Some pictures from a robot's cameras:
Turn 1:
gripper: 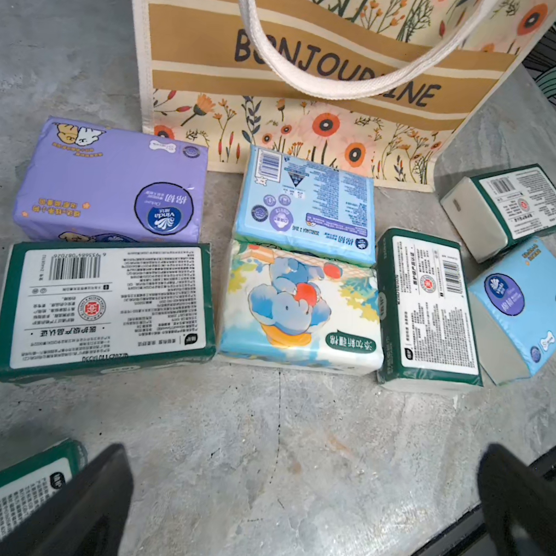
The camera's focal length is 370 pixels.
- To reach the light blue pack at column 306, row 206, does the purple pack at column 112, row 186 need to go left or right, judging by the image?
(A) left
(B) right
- (B) right
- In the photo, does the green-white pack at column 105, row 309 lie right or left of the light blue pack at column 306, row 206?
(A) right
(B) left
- (B) left
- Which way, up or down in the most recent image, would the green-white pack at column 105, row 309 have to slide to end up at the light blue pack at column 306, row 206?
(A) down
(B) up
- (B) up
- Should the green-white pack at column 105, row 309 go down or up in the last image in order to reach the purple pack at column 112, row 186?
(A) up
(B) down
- (A) up
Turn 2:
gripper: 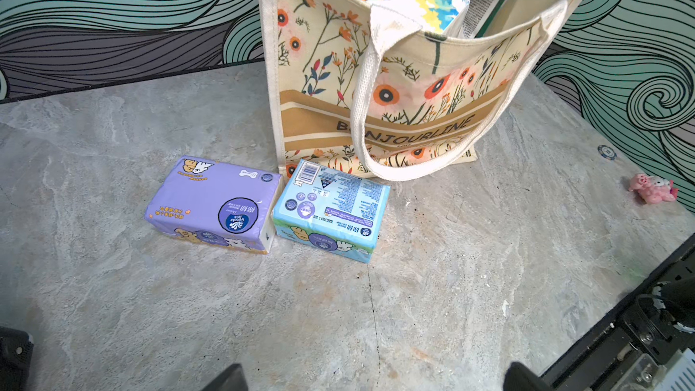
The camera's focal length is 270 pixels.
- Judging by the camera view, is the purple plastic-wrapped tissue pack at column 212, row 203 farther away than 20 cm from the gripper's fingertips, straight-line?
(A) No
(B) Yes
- (B) Yes
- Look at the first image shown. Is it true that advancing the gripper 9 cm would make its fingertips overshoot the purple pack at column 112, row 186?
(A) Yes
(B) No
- (B) No
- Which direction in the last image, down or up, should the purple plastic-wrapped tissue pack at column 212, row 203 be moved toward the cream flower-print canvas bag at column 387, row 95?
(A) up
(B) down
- (A) up
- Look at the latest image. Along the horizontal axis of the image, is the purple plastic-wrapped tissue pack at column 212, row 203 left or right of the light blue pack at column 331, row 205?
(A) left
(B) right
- (A) left
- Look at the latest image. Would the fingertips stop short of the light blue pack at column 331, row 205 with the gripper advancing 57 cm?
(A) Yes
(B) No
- (B) No
